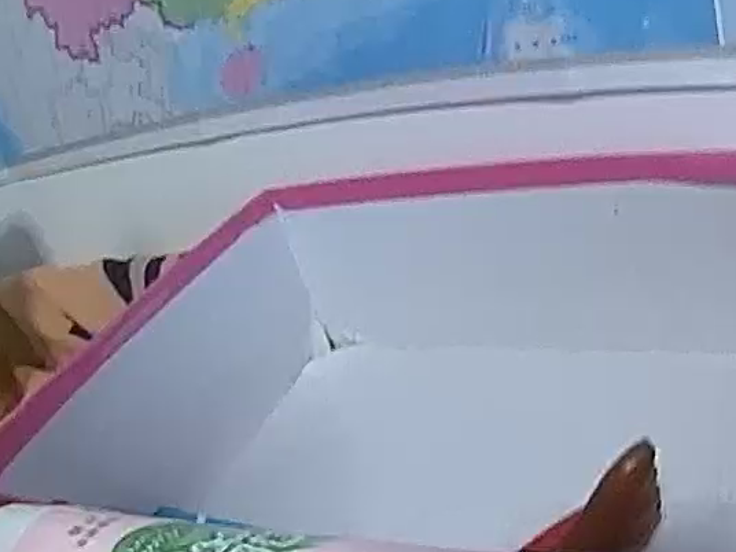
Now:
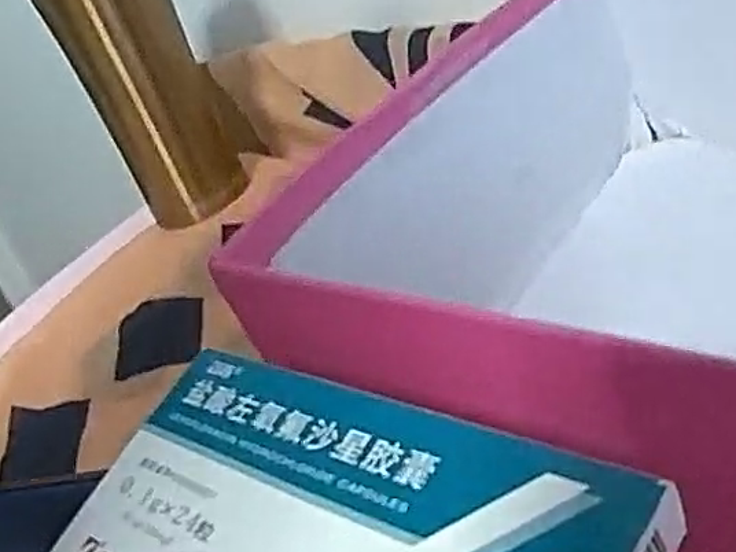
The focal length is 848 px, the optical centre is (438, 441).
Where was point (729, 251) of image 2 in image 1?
[374, 441]
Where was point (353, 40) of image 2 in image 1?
[103, 268]
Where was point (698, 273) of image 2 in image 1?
[346, 462]
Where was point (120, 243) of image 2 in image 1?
out of view
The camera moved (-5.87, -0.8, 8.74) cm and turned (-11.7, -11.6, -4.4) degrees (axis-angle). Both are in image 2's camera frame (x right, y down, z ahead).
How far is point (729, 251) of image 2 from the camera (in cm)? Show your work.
Match in image 1: (374, 441)
Lens distortion: too large to triangulate
Estimated depth ≈ 30.9 cm
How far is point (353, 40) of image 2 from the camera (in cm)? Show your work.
Match in image 1: (103, 268)
Lens distortion: too large to triangulate
Estimated depth ≈ 47.4 cm
